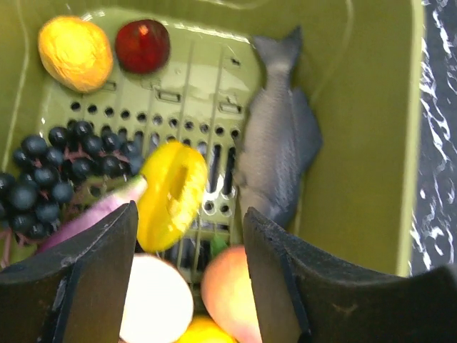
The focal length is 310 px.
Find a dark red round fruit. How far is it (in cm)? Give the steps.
Location: (142, 43)
Endpoints: (115, 46), (169, 46)
Apparent size = 169 - 115 = 54 px
True size: about 4.8 cm
Depth = focal length * true size / apparent size = 310 * 4.8 / 54 = 27.6 cm
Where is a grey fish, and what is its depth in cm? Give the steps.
Location: (281, 144)
Endpoints: (248, 121), (320, 130)
Apparent size = sqrt((320 - 248)^2 + (130 - 121)^2) = 73 px
True size: about 6.6 cm
Depth = focal length * true size / apparent size = 310 * 6.6 / 73 = 28.0 cm
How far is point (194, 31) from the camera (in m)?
0.310
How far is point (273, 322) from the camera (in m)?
0.095
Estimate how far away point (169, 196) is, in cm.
25.5
